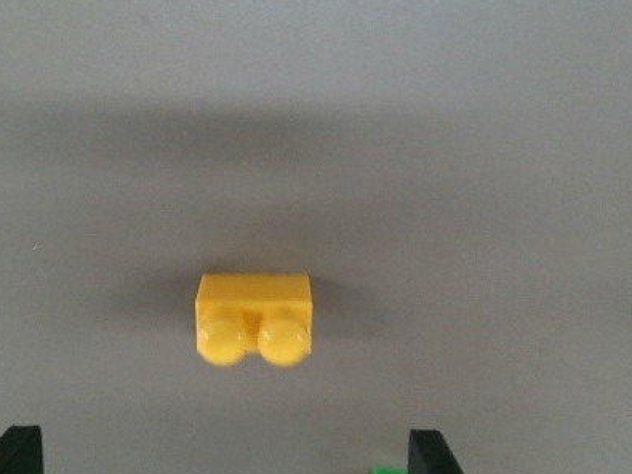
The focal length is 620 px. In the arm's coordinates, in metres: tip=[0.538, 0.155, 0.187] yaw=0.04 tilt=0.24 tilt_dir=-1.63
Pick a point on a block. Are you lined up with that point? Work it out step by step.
Block: pixel (255, 316)
Spot straight below the gripper: (256, 207)
Offset right in the image ≈ 0.000 m
Offset up in the image ≈ -0.046 m
Image right, in the arm's axes = (cos(yaw), sin(yaw)) = (cos(0.04), sin(0.04)) = (0.999, 0.040)
Image up, in the arm's axes = (-sin(yaw), cos(yaw)) = (-0.040, 0.999)
Move = offset right × image right + offset up × image up = 0.000 × (0.999, 0.040) + (-0.046) × (-0.040, 0.999) = (0.002, -0.046) m
New position = tip + move = (0.538, 0.155) + (0.002, -0.046) = (0.540, 0.109) m
Distance to move = √(0.002² + (-0.046)²) = 0.046 m
Lined up (within 0.02 m)? 0.046 ≥ 0.02, so no
